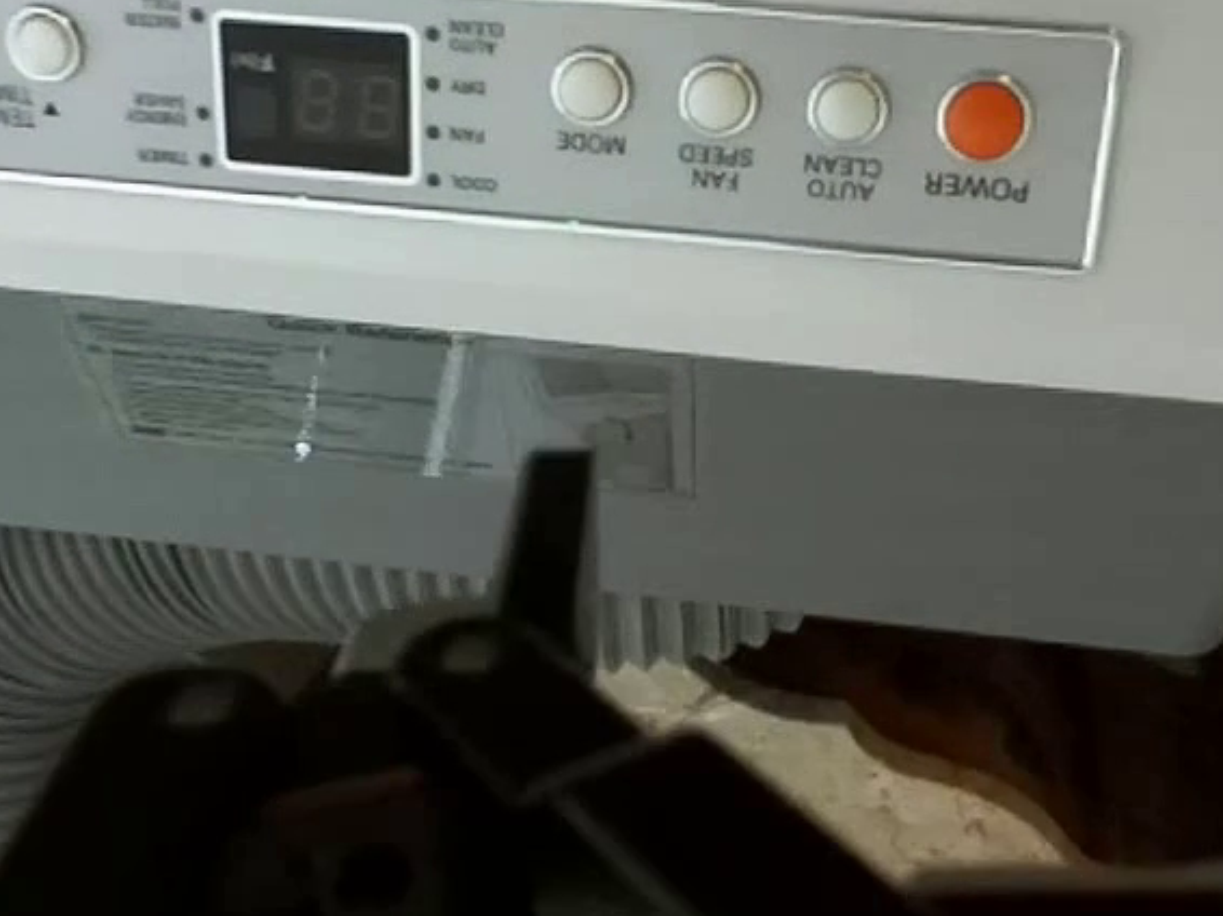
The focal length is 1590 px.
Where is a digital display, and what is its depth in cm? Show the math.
Position in the image: (314, 76)
Edge pixels: (220, 90), (414, 104)
Size in the image = √((414 - 220)² + (104 - 90)²) = 195 px
Real size ≈ 4.0 cm
Depth = focal length · real size / size in the image = 1590 · 4.0 / 195 = 32.6 cm
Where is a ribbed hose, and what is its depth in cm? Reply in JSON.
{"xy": [27, 616], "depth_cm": 71.9}
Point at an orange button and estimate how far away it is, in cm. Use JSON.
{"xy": [986, 109], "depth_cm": 30.7}
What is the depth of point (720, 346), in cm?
33.3
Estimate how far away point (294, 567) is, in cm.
64.5
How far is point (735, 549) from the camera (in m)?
0.419
